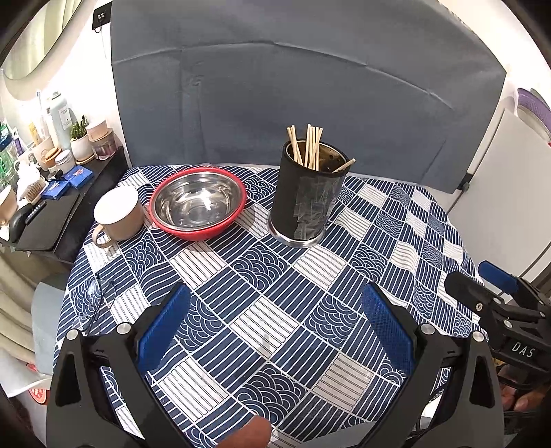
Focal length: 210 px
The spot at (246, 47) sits 12.1 inches from the camera.
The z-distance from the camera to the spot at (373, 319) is 3.7 inches.
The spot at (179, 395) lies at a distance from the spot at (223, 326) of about 4.9 inches.
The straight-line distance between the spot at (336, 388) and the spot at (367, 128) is 21.8 inches.
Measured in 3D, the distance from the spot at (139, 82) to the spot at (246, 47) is 9.9 inches.
